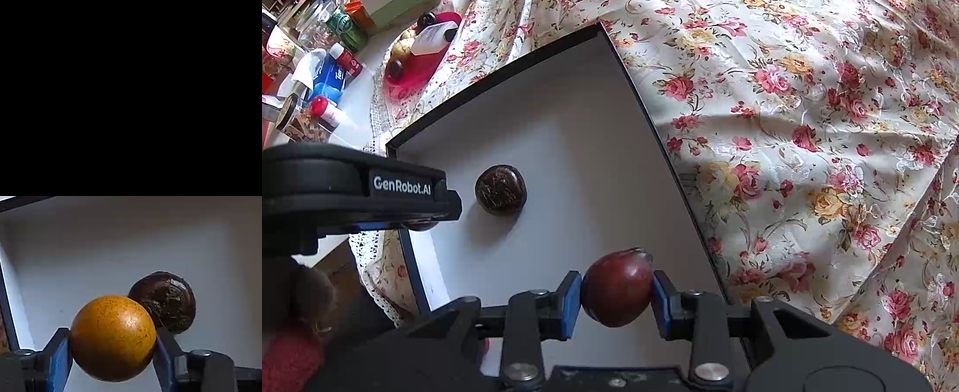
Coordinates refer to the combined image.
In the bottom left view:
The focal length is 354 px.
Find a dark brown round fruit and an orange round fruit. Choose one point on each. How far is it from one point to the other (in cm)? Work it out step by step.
Dark brown round fruit: pixel (165, 299), depth ~ 20.8 cm
Orange round fruit: pixel (112, 344), depth ~ 12.8 cm
Offset in the image plane ~ 3.1 cm
Depth offset = 20.8 - 12.8 = 8.0 cm
Distance = sqrt(offset in the image plane**2 + depth offset**2) = sqrt(3.1**2 + 8.0**2) = 8.6 cm
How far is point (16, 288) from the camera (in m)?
0.23
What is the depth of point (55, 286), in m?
0.23
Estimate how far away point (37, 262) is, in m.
0.24
